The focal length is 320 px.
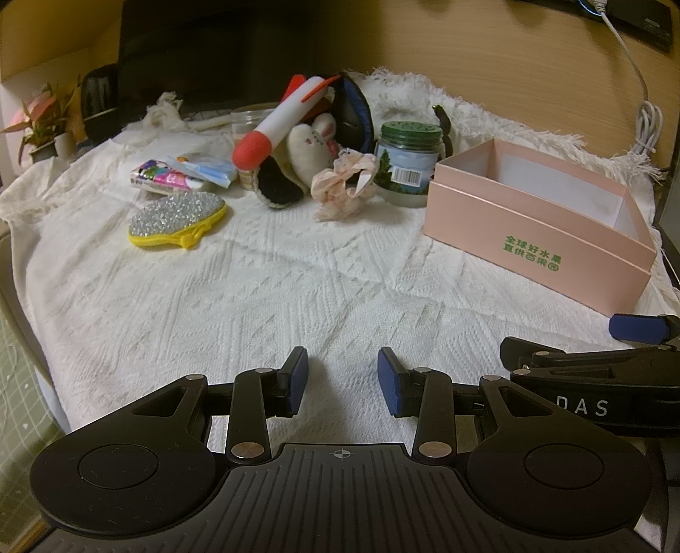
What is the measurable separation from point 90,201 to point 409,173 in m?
0.469

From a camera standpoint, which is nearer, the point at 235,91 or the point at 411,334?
the point at 411,334

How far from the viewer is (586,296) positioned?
19.4cm

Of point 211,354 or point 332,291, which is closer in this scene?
point 211,354

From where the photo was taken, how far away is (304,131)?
29.0cm

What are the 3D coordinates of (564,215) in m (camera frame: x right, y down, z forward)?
(0.157, -0.053, 0.182)

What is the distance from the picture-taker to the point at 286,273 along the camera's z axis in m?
0.227

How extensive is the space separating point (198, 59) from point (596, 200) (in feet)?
2.286

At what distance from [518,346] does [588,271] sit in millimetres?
104

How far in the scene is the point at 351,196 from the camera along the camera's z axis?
0.261 metres

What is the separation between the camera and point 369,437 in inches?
5.26

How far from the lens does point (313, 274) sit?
0.747 ft

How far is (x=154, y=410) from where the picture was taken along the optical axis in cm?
7.3

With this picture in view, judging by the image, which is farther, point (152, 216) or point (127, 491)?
point (152, 216)

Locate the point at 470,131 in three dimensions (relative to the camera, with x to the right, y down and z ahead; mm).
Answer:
(176, -219, 377)

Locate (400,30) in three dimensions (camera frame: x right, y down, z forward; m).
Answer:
(0.093, -0.419, 0.383)

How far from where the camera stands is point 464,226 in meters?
0.241

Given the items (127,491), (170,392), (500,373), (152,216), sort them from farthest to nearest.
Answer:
(152,216) → (500,373) → (170,392) → (127,491)

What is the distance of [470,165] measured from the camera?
0.968 feet

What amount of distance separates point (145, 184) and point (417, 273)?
1.073ft

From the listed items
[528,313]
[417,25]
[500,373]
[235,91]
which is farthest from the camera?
[235,91]

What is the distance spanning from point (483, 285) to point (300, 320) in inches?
5.24

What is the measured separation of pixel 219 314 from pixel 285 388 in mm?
112
